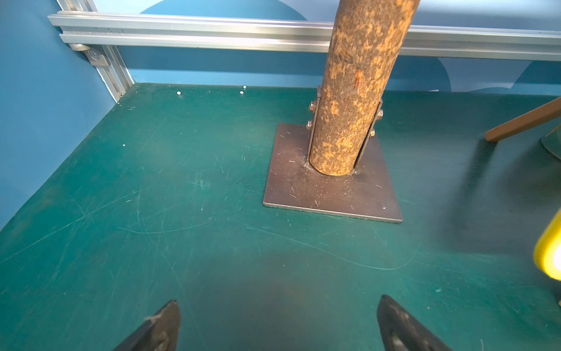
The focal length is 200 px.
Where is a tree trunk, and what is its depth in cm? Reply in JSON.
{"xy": [372, 23], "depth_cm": 12.3}
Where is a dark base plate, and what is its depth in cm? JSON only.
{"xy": [359, 195], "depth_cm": 21.0}
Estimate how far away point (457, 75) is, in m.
0.357
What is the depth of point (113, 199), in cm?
20.3
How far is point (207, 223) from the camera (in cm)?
18.9
